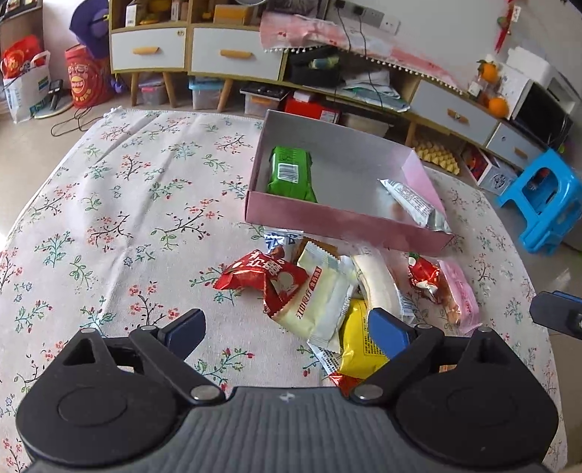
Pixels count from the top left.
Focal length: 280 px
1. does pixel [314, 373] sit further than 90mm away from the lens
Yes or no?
Yes
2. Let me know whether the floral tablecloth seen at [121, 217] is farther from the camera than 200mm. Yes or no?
Yes
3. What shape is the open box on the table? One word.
Rectangular
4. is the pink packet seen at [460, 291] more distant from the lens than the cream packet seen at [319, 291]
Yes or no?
Yes
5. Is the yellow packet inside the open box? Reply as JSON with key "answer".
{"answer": "no"}
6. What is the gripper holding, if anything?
Nothing
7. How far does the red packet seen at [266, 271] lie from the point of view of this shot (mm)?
208
